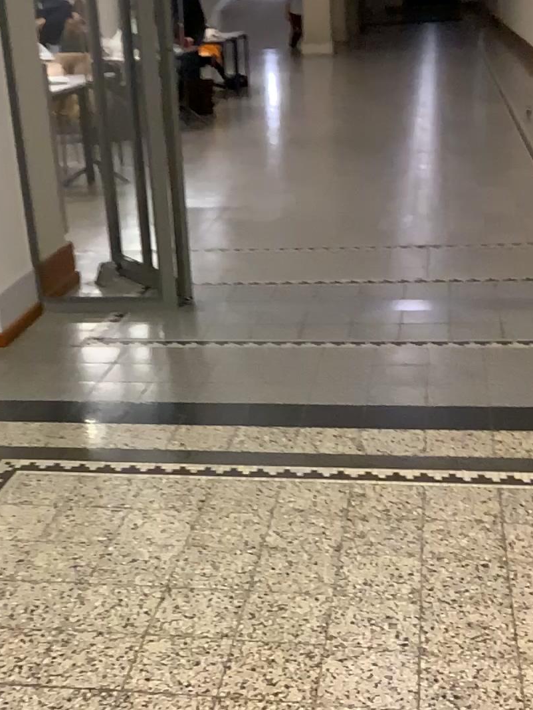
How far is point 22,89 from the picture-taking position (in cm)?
477

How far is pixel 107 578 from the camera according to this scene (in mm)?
2566

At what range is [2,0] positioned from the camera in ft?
14.9

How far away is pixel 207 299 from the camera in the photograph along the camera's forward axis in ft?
15.5

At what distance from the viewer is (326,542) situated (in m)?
2.70

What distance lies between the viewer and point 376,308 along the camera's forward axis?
4.51 meters

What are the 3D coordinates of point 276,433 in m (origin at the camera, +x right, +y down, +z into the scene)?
(0.03, 0.25, 3.37)

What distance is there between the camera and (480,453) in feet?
10.4

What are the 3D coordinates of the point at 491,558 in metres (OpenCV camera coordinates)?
(0.55, 0.50, 2.60)

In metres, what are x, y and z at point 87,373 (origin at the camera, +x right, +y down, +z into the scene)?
(-0.67, 0.07, 3.97)

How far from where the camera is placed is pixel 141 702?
82.9 inches

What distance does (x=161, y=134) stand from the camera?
4.58 metres
